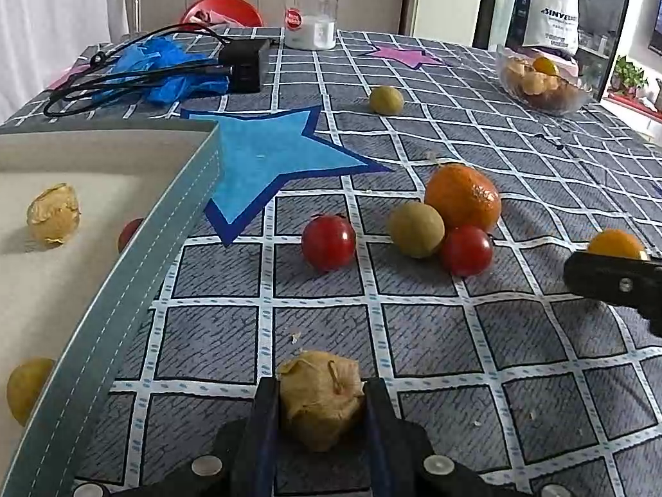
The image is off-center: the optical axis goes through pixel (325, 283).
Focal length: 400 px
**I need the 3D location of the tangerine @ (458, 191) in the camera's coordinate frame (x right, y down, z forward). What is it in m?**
(0.065, -0.047, 0.171)

